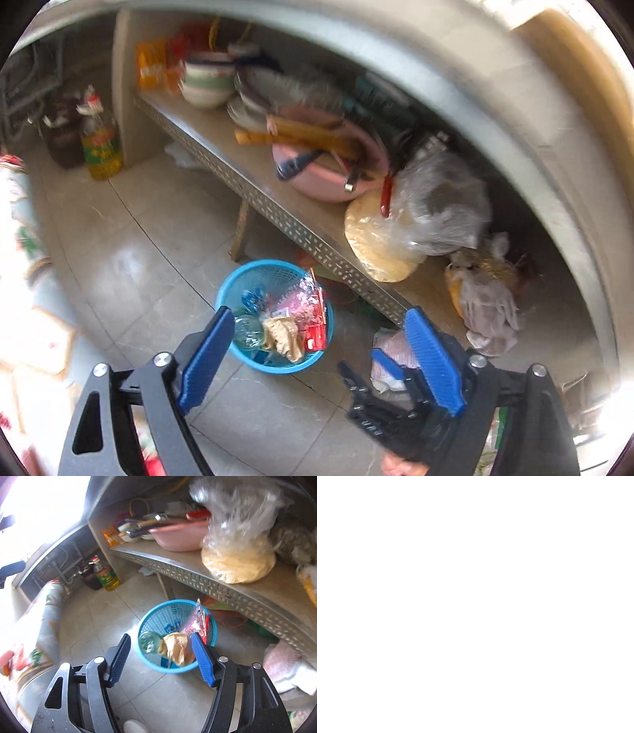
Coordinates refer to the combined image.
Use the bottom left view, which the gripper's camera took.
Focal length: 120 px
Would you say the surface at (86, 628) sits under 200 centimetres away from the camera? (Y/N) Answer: Y
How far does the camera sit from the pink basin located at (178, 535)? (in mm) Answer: 289
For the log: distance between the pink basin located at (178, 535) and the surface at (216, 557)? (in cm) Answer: 13.1
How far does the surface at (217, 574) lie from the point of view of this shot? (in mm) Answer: 228
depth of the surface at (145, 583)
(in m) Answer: 0.954
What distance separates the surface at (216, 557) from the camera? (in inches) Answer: 8.7
